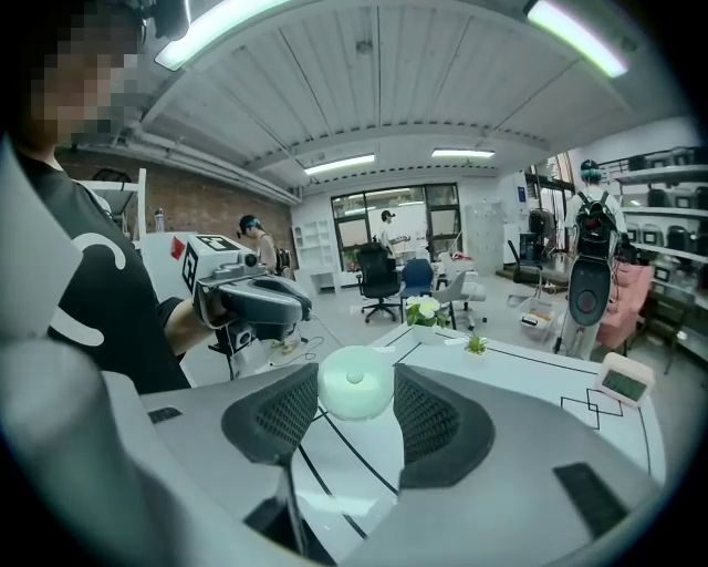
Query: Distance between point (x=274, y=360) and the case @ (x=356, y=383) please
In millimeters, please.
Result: 2067 millimeters
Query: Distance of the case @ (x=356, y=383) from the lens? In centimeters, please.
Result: 10.4 centimeters
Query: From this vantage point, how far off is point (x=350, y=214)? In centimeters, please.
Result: 423.3 centimeters
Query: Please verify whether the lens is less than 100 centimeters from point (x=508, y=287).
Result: no
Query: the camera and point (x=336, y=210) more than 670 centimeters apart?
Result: no
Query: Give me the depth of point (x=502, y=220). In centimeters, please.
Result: 324.6 centimeters
